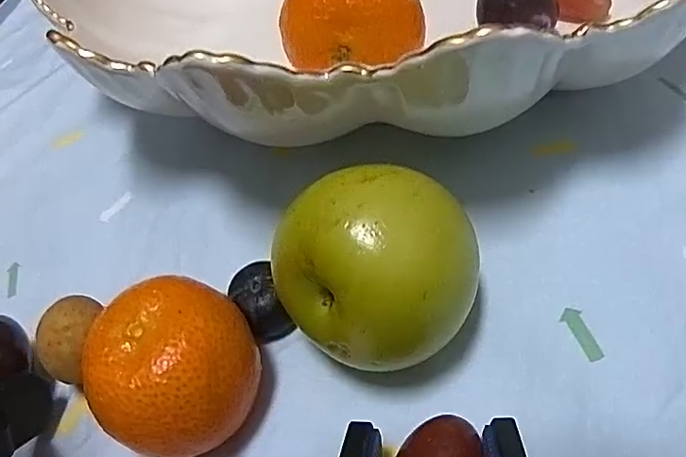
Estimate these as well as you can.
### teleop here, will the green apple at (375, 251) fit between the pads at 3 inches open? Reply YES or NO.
YES.

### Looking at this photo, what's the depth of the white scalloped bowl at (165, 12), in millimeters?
222 millimeters.

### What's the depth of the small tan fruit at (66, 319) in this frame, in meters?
0.136 meters.

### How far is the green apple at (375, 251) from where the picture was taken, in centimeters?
11.9 centimeters.

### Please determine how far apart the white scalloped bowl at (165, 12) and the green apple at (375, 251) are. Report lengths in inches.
7.4 inches.

